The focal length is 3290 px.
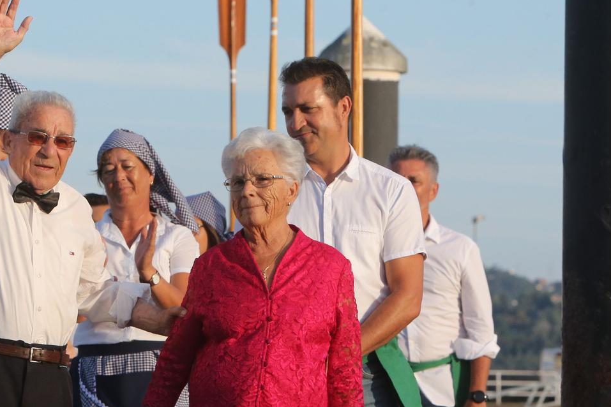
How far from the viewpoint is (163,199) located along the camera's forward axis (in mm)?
12625

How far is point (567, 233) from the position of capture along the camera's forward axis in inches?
412

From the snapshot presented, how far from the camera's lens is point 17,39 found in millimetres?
9390

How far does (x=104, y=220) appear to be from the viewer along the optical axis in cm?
1270

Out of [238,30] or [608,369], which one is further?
[238,30]

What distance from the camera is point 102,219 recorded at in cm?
1444

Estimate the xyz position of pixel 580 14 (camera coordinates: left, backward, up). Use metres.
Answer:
(-0.85, -10.22, 0.59)

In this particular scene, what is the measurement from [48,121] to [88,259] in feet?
2.62

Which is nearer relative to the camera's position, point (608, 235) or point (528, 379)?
point (608, 235)

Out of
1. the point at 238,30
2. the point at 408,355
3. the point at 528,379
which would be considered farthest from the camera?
the point at 528,379

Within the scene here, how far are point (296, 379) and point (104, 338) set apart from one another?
282cm

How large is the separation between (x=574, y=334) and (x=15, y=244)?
1.84m

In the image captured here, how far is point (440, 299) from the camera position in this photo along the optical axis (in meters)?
15.3

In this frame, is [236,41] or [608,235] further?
[236,41]

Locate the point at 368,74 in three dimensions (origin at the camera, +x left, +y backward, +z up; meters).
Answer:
(-0.39, -20.11, 0.79)

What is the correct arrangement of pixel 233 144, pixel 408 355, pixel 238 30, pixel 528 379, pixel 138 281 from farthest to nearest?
pixel 528 379
pixel 238 30
pixel 408 355
pixel 138 281
pixel 233 144

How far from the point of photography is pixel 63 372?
10002mm

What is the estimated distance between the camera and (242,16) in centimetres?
2426

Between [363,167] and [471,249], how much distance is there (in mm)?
4351

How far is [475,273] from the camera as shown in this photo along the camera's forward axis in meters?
15.5

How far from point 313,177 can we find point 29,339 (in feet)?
5.88

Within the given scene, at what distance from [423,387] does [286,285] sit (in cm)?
546

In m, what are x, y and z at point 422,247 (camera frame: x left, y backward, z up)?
(-0.40, -11.24, -0.15)
